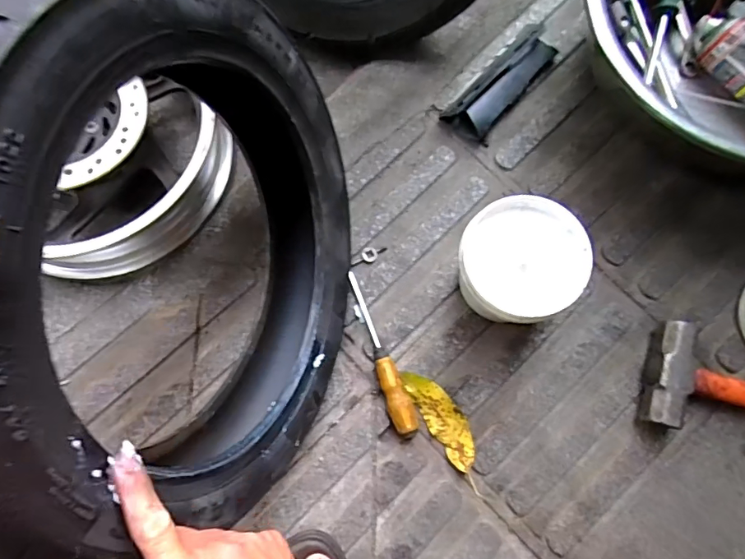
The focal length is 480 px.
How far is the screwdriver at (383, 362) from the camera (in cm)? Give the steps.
Edges: (348, 272), (416, 432)
Real size across the line of sight ≈ 20.8 cm
Size in the image = √((416 - 348)² + (432 - 272)²) = 174 px
Distance from the camera = focal length · real size / size in the image = 480 · 20.8 / 174 = 57.4 cm
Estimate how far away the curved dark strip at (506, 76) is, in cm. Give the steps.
Edges: (542, 25), (446, 122)
Real size across the line of sight ≈ 18.0 cm
Size in the image = √((542 - 446)² + (122 - 25)²) = 136 px
Distance from the camera = focal length · real size / size in the image = 480 · 18.0 / 136 = 63.5 cm
